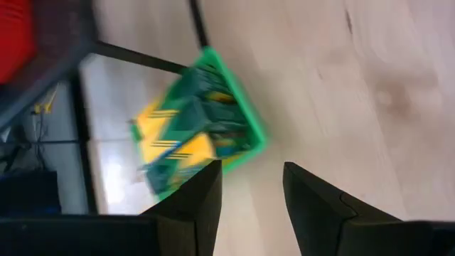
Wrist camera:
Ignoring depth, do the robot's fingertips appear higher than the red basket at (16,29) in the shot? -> no
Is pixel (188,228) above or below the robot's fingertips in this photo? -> below
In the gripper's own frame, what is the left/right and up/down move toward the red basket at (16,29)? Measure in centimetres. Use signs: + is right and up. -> (-19.4, 7.0)
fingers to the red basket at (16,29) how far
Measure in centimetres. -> 23.8
